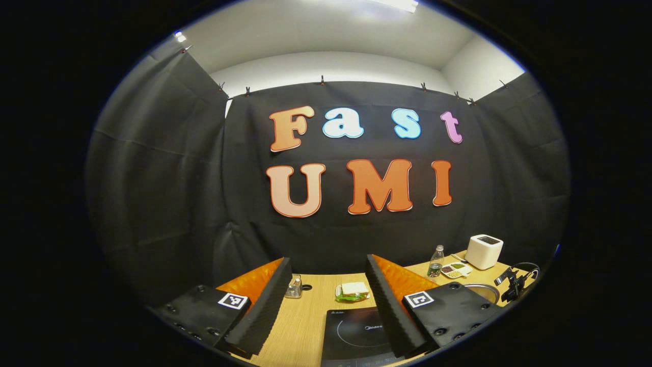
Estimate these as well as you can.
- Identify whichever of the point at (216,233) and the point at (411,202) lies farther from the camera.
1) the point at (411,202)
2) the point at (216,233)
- 1
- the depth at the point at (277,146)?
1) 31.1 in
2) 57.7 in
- 1
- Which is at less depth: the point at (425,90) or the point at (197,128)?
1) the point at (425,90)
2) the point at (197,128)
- 2
